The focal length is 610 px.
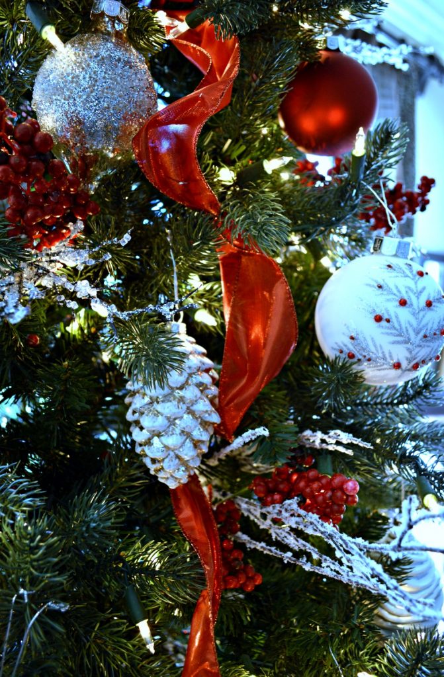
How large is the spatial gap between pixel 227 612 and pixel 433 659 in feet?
0.58

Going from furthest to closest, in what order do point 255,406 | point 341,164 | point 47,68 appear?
point 341,164 → point 255,406 → point 47,68

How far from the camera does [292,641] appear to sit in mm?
538

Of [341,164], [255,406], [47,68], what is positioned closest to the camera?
[47,68]

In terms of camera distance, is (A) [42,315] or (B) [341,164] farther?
(B) [341,164]

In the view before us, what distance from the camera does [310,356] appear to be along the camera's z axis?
0.66m

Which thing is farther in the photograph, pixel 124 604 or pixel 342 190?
pixel 342 190

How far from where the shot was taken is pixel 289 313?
54 centimetres

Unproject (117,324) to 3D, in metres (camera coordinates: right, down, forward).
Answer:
(-0.08, -0.01, 0.48)

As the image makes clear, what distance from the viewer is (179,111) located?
0.47m

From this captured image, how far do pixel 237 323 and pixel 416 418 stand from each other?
0.27 metres

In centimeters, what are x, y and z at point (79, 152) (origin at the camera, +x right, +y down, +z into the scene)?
(-11, -14, 47)

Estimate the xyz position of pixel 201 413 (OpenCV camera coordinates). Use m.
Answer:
(-0.02, 0.06, 0.47)

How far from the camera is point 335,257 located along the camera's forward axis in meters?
0.72

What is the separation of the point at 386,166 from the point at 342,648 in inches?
18.3

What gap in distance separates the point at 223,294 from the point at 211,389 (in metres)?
0.12

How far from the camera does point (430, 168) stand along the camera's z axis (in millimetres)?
2543

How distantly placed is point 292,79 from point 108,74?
7.9 inches

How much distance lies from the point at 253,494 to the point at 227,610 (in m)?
0.12

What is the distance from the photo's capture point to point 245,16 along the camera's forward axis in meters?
0.47

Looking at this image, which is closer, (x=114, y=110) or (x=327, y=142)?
(x=114, y=110)

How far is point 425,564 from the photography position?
64cm

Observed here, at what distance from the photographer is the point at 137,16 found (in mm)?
523
